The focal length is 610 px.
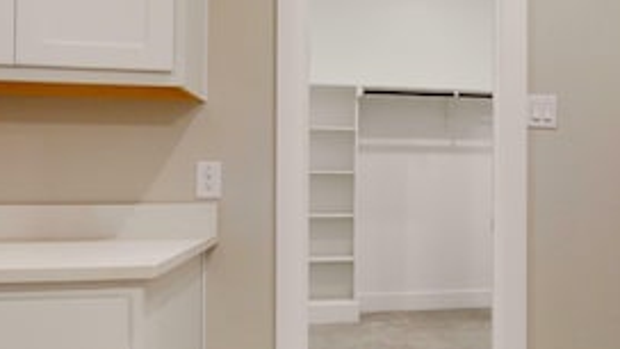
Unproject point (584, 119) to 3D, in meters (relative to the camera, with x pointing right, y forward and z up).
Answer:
(0.96, 2.00, 0.19)

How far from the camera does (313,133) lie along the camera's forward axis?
4.56m

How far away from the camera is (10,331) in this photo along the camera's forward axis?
4.38 feet

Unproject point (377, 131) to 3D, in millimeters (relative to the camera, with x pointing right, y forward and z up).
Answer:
(530, 4573, 325)

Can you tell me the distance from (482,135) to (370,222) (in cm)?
109

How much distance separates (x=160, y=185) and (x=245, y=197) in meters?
0.25

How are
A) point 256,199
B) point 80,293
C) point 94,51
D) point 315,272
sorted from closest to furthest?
point 80,293
point 94,51
point 256,199
point 315,272

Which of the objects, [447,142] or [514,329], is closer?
[514,329]

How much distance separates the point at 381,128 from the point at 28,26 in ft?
10.3

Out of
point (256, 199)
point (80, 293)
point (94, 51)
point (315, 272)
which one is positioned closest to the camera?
point (80, 293)

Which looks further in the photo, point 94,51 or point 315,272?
point 315,272

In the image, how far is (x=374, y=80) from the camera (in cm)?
453

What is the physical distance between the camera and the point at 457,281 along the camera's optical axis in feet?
15.1

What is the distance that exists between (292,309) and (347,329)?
2.25 metres

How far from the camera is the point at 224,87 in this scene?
1996 mm

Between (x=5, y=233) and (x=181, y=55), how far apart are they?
2.40 feet

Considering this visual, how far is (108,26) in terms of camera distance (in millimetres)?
1694

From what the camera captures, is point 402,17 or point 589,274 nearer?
point 589,274

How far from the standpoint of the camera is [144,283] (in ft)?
4.47

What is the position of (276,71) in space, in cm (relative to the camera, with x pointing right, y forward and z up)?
(-9, 199, 32)

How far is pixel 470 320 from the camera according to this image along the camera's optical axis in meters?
4.17

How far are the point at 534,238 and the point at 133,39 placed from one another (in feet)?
4.47

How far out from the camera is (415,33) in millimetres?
4550
